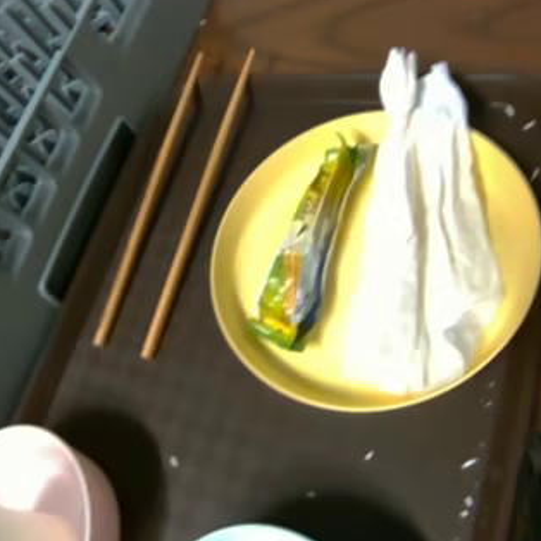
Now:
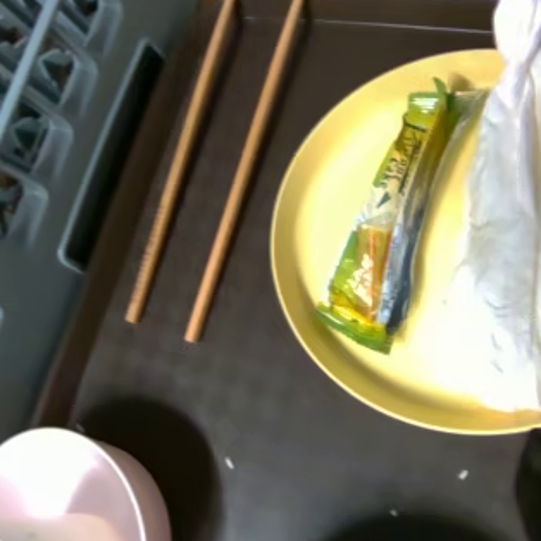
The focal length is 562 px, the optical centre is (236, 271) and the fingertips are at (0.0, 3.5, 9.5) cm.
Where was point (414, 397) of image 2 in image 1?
[325, 387]
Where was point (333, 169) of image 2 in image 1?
[265, 208]
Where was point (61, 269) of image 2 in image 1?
[40, 300]
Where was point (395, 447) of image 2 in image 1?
[310, 434]
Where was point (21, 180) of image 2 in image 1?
[11, 223]
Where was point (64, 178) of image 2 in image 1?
[47, 222]
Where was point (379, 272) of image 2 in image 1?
[297, 286]
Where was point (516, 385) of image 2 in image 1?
[404, 368]
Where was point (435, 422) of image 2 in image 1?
[340, 404]
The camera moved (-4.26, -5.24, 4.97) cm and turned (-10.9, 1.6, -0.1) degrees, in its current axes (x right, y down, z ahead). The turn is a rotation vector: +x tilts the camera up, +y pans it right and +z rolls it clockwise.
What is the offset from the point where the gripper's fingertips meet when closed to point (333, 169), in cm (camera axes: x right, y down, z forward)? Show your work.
Same point in image 1: (265, 208)
Lens distortion: small
Without the rotation = (265, 208) rotated by (10.9, -1.6, 0.1) degrees = (250, 96)
Shift in x = 250 − 333 = -83 px
Pixels from centre = 250 − 236 = 14 px
Depth = (focal length × move right − pixels from centre × move ahead) ÷ shift = (562 × (-4.26) − 14 × 4.97) ÷ (-83) = (-2394.12 − 69.58) ÷ (-83) = -2463.7 ÷ (-83) = 29.7 cm
Right of the camera = (x − centre x) × depth ÷ focal length = (333 − 236) × 29.7 ÷ 562 = 5.1 cm
Down from the camera = (y − centre y) × depth ÷ focal length = (169 − 271) × 29.7 ÷ 562 = -5.4 cm
Offset = (right, down, depth) − fingertips = (5.1, -5.4, 29.7) − (0.0, 3.5, 9.5) = (5.1, -8.9, 20.2) cm
Between the fingers? no
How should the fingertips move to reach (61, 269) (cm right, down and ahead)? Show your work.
Same point in image 1: (40, 300)
Lens distortion: small
Without the rotation = (40, 300) rotated by (10.9, -1.6, 0.1) degrees = (20, 192)
Shift in y = 192 − 269 = -77 px
Pixels from centre = 192 − 271 = -79 px
Depth = (focal length × move down − pixels from centre × move ahead) ÷ shift = (562 × (-5.24) − (-79) × 4.97) ÷ (-77) = (-2944.88 − (-392.63)) ÷ (-77) = -2552.25 ÷ (-77) = 33.1 cm
Right of the camera = (x − centre x) × depth ÷ focal length = (61 − 236) × 33.1 ÷ 562 = -10.3 cm
Down from the camera = (y − centre y) × depth ÷ focal length = (269 − 271) × 33.1 ÷ 562 = -0.1 cm
Offset = (right, down, depth) − fingertips = (-10.3, -0.1, 33.1) − (0.0, 3.5, 9.5) = (-10.3, -3.6, 23.6) cm
Between the fingers? no
